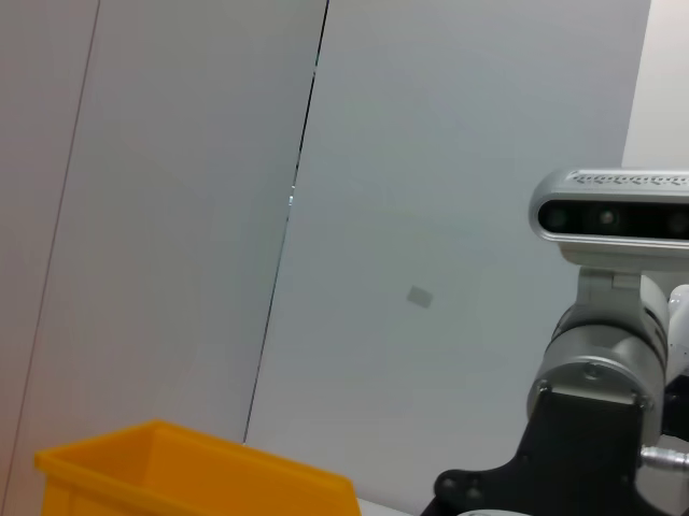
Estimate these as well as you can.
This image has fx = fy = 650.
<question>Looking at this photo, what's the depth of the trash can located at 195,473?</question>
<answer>54 cm from the camera.</answer>
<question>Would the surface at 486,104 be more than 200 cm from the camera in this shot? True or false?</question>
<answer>False</answer>
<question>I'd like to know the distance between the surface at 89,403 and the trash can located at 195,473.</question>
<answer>Roughly 11 cm in a straight line.</answer>
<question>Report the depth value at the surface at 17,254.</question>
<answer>Around 47 cm.</answer>
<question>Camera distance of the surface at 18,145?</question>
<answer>Roughly 46 cm.</answer>
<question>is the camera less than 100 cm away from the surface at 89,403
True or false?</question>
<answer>True</answer>
